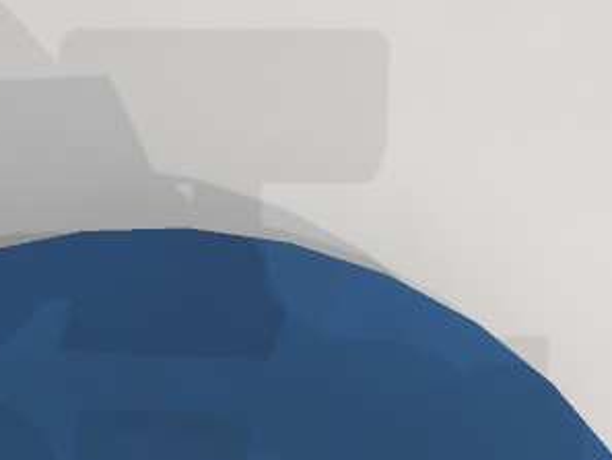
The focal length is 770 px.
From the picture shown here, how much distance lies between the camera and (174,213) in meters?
0.182

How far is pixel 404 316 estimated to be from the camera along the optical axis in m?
0.169

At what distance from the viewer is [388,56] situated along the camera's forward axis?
0.606ft

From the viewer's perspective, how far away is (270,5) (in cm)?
17.9

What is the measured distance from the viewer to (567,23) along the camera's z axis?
19.0 centimetres

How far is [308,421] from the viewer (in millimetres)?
184

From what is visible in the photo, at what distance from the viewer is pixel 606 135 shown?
0.194 metres

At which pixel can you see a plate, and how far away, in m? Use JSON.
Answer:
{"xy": [153, 421], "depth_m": 0.182}

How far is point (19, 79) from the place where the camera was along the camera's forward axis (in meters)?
0.173
